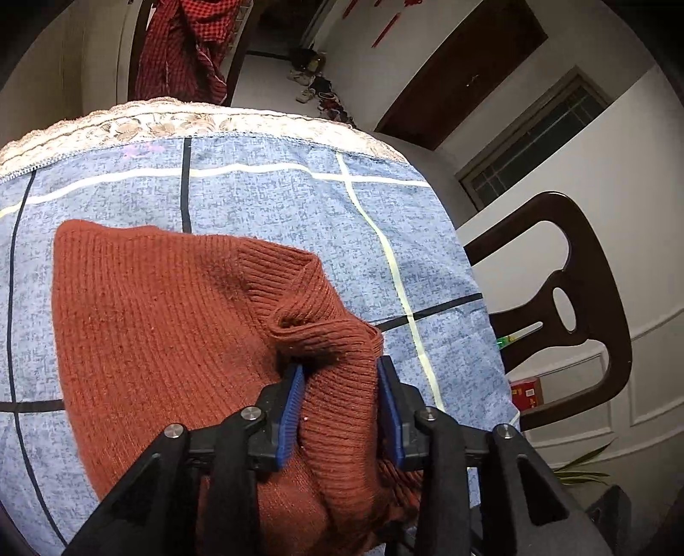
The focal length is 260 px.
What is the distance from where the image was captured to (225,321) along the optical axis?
0.121 meters

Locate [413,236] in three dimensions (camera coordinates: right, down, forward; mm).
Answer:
(78, -57, 257)

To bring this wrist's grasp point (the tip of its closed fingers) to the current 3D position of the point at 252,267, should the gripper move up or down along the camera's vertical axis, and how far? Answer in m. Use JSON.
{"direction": "up", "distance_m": 0.048}

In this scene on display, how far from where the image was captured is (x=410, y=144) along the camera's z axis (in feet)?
7.332

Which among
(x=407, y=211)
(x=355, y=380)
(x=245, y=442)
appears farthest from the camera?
(x=407, y=211)

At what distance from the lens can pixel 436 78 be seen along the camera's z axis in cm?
151.1

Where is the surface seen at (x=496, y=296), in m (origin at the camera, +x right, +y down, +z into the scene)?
(0.769, 0.018, 1.099)

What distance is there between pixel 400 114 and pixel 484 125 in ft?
2.945

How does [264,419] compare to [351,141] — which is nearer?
[264,419]

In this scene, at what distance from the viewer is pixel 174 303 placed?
0.364 ft

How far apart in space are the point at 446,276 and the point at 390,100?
2162 millimetres

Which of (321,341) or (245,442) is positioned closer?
(245,442)

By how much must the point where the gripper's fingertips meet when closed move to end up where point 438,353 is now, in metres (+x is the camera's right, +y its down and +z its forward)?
(0.090, 0.019, 0.085)

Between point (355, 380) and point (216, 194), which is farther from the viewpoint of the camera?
point (216, 194)

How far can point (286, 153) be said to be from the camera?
0.221 metres

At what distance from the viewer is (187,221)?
0.518ft

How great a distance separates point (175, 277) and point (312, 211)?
127mm

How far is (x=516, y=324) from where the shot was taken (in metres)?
0.393

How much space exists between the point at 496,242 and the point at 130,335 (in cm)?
47.6

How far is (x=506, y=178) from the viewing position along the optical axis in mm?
1972

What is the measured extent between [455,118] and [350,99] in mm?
1061

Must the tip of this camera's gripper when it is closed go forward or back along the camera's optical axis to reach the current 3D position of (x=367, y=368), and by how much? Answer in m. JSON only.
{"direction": "back", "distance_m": 0.024}

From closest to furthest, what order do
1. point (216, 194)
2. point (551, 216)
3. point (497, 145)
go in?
point (216, 194)
point (551, 216)
point (497, 145)

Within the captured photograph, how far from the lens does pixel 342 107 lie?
1.827m

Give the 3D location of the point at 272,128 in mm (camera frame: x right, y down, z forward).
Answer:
(-68, -170, 229)

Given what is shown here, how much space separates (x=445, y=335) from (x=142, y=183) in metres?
0.285

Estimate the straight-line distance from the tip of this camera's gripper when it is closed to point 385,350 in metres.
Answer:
0.075
